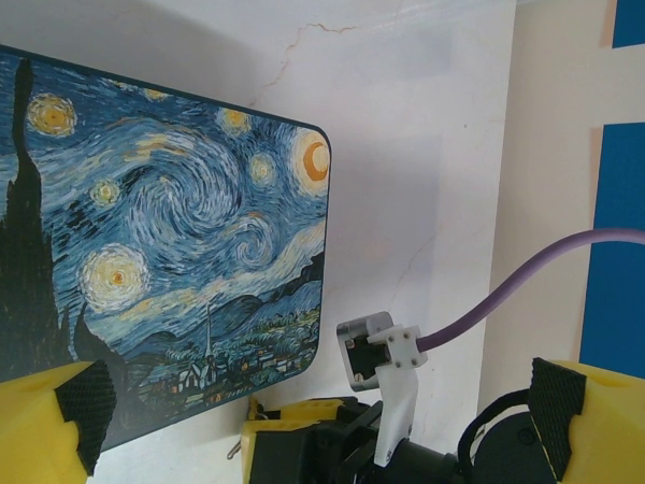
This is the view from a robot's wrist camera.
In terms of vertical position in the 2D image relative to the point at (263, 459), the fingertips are further up.
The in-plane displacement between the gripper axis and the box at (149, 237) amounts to 6.1 cm left and 0.1 cm up.
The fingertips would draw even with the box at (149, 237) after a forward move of 6.5 cm.
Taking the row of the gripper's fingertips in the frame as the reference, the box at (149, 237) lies above it.
